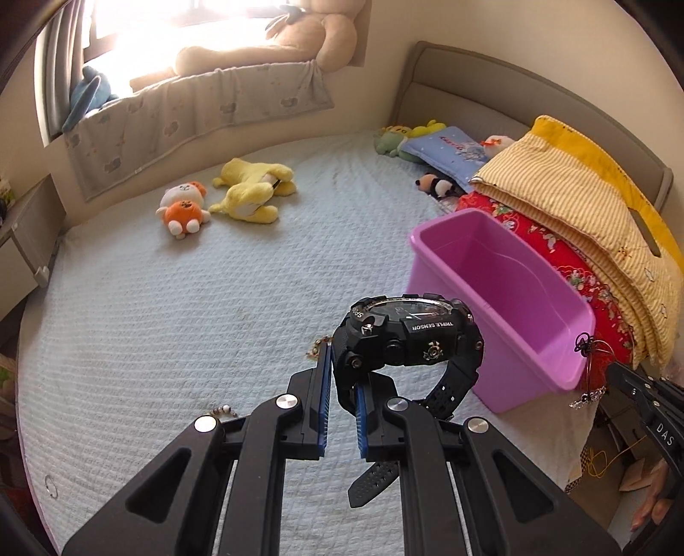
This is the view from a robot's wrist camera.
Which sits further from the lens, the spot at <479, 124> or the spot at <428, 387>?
Probably the spot at <479, 124>.
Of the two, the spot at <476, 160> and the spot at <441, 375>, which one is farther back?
The spot at <476, 160> is the farther one.
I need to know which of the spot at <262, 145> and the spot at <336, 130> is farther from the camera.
The spot at <336, 130> lies farther out.
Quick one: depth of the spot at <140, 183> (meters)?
It's roughly 0.725 m from the lens.
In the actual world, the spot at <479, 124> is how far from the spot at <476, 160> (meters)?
The distance is about 0.339 m.
